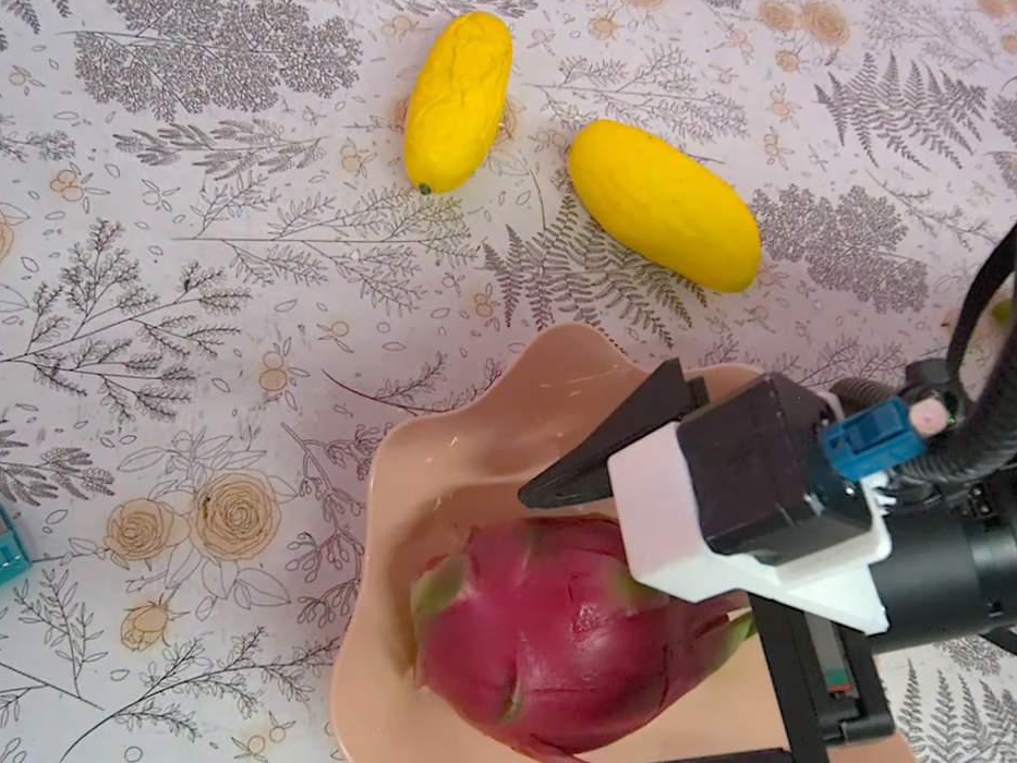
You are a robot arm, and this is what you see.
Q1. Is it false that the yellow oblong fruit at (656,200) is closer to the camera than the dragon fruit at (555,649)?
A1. Yes

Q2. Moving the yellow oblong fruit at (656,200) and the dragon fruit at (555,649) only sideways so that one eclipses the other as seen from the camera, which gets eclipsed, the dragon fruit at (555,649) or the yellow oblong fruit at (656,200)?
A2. The yellow oblong fruit

